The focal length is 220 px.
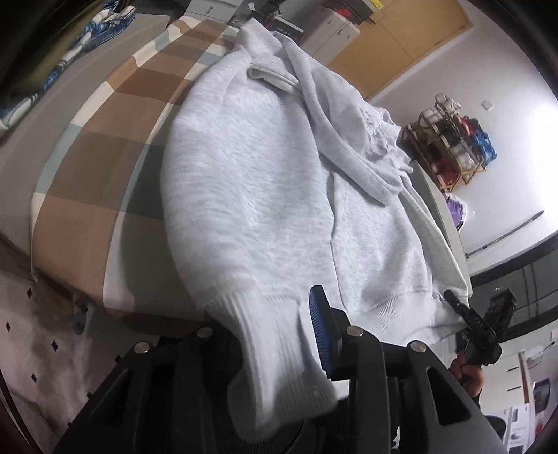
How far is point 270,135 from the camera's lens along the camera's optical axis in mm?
189

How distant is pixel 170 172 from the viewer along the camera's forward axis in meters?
0.11

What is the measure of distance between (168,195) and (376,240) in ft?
0.68

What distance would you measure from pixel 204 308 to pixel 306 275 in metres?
0.08

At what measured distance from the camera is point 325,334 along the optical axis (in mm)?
83

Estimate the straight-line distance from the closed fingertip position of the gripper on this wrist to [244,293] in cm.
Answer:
4.8

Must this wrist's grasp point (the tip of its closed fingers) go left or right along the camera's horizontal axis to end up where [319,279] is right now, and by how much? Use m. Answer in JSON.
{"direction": "right", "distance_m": 0.031}

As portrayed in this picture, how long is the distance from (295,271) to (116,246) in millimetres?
117

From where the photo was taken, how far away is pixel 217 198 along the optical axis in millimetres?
109

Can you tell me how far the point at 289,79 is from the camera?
22.6 centimetres

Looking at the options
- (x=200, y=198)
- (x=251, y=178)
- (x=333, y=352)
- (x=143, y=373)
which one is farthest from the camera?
(x=251, y=178)

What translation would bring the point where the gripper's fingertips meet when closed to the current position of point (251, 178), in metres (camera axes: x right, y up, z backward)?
(-0.019, 0.080, -0.028)

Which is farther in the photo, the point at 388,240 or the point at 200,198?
the point at 388,240

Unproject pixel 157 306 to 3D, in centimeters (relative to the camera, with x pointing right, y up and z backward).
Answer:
(-6.8, -3.9, -10.4)

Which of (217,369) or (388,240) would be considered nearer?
(217,369)

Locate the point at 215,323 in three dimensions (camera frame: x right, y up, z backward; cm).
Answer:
(-2.7, -3.7, -8.6)

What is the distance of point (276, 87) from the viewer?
0.23 m

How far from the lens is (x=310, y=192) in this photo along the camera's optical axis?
0.17 metres

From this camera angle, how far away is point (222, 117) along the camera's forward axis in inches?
6.26

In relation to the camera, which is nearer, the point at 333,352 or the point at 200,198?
the point at 333,352

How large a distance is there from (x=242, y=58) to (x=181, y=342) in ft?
0.97

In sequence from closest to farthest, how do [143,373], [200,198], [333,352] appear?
[143,373] < [333,352] < [200,198]

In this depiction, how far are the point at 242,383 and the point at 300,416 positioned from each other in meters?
0.04

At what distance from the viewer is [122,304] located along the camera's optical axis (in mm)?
92

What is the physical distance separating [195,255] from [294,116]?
197 millimetres

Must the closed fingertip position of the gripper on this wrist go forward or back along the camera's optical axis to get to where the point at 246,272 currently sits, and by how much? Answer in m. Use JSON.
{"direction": "back", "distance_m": 0.038}

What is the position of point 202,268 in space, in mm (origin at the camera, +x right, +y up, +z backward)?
(-32, -13, -89)
